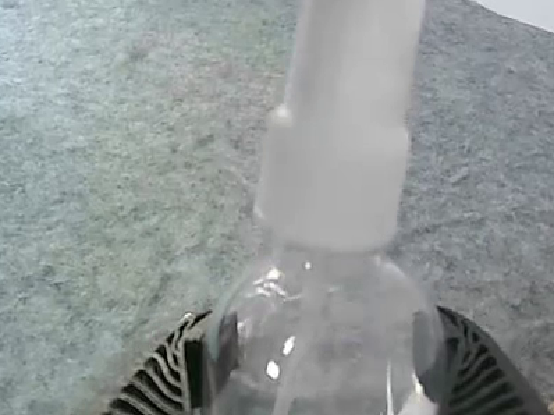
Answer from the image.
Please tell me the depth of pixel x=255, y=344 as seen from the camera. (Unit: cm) The depth is 11.4 centimetres.
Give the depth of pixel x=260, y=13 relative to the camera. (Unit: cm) Approximately 49.4 centimetres.
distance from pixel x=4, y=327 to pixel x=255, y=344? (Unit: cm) About 20.9 centimetres.
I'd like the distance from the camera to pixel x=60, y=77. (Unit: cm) Depth: 44.1 centimetres.
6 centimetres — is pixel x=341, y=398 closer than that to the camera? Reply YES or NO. NO
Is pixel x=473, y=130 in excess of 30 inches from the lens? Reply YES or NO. NO
